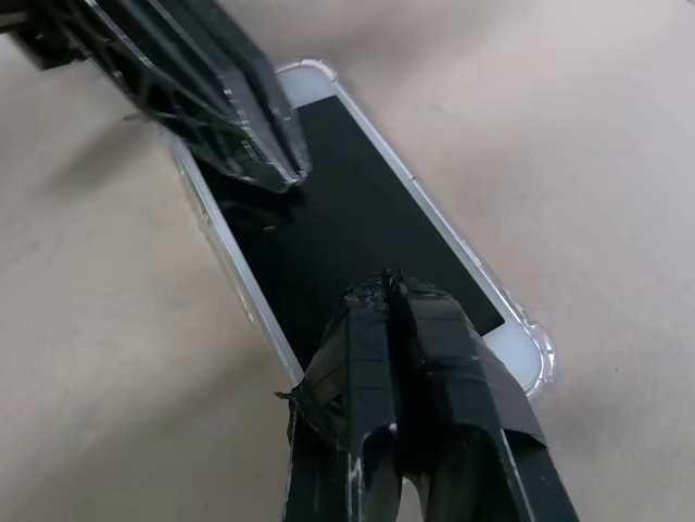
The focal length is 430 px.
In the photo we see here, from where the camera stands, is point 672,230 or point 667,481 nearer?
point 667,481

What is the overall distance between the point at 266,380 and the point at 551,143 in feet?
0.39

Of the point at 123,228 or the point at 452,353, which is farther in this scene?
the point at 123,228

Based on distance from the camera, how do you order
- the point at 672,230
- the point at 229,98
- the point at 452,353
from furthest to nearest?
the point at 672,230
the point at 229,98
the point at 452,353

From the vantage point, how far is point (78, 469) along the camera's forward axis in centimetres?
9.7

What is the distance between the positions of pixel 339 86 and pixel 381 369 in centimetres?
11.4

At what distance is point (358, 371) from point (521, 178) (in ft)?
0.34

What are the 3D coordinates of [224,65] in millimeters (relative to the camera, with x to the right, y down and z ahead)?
(-26, -44, 96)

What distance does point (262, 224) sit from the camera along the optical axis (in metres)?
0.12

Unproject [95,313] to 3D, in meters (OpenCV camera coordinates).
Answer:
(-0.065, 0.014, 0.112)

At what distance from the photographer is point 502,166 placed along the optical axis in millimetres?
138

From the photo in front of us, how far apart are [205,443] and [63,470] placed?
0.107 feet

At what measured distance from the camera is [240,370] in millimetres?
106

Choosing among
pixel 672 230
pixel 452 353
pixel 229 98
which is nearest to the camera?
pixel 452 353

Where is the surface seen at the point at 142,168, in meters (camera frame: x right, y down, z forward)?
(-0.060, -0.028, 0.129)

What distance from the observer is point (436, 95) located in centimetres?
14.9

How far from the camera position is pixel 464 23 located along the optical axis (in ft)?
0.54

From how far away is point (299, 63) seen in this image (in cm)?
14.9

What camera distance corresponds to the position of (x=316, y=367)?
0.07 metres

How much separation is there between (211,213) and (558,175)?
0.11 meters

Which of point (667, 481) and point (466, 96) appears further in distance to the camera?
point (466, 96)

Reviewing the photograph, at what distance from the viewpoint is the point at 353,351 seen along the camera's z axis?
63 millimetres
